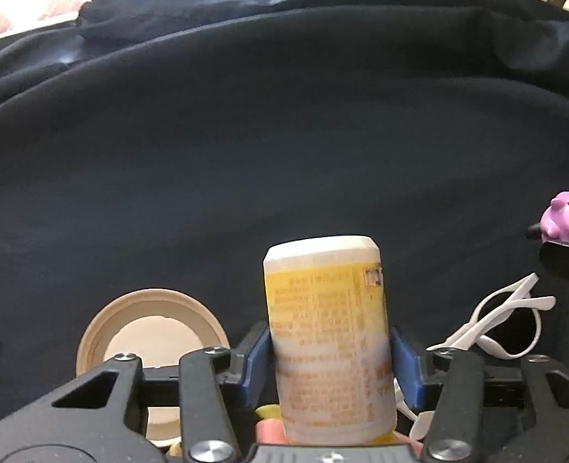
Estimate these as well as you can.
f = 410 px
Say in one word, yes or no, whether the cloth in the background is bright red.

No

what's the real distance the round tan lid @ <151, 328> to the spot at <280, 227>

9.7 centimetres

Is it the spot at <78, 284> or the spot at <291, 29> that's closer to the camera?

the spot at <78, 284>

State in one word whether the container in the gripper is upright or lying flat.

Upright

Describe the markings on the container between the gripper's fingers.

It has rows of small printed text on a yellow and pale label.

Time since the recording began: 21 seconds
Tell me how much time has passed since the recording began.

21 seconds have passed since the recording began.

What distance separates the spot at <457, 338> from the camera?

19.5 centimetres

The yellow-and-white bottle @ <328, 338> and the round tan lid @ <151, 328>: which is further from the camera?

the round tan lid

